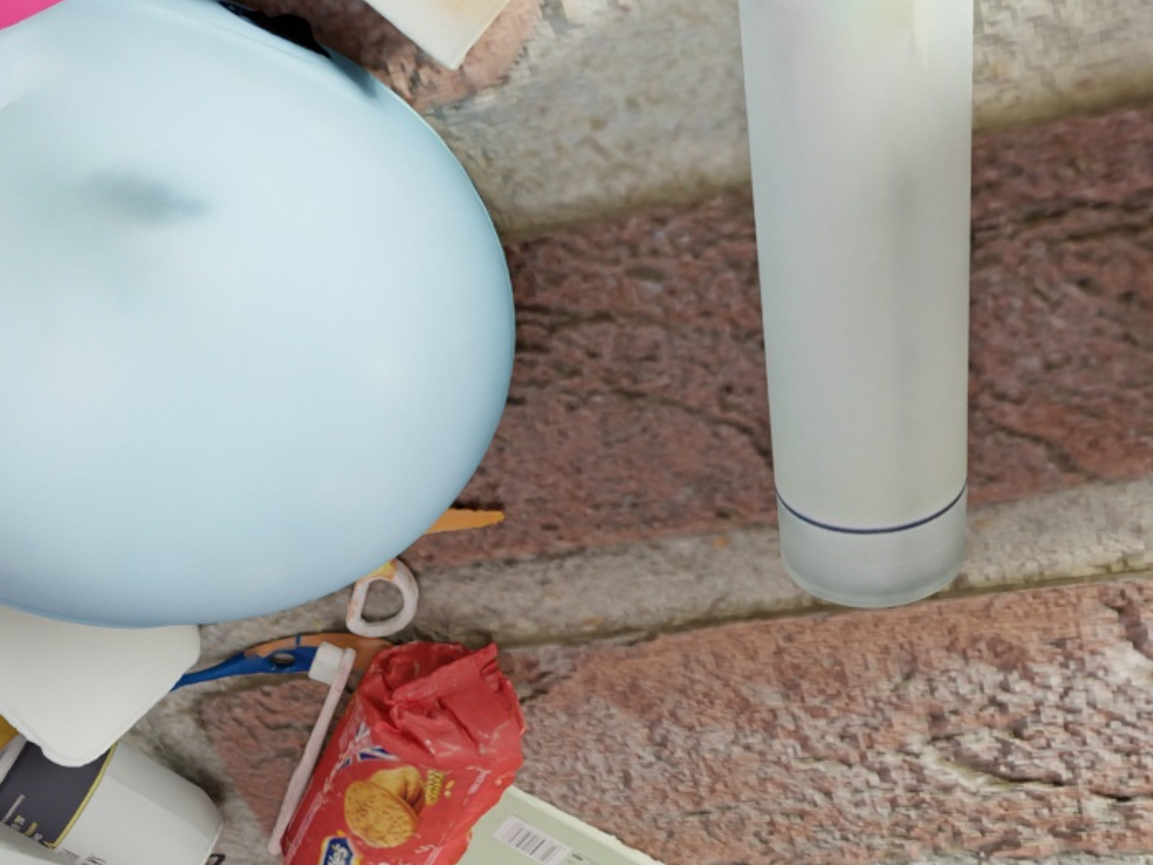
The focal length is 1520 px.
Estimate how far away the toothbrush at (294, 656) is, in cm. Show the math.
Opposite edges: (173, 688), (389, 645)
Actual size across the view ≈ 10.5 cm
Size in pixels = sqrt((389 - 173)^2 + (688 - 645)^2) = 220 px
Depth = focal length * actual size / size in pixels = 1520 * 10.5 / 220 = 72.5 cm
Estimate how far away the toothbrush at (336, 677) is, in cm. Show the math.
Opposite edges: (338, 646), (270, 853)
Actual size across the view ≈ 10.7 cm
Size in pixels = sqrt((338 - 270)^2 + (853 - 646)^2) = 218 px
Depth = focal length * actual size / size in pixels = 1520 * 10.7 / 218 = 74.6 cm
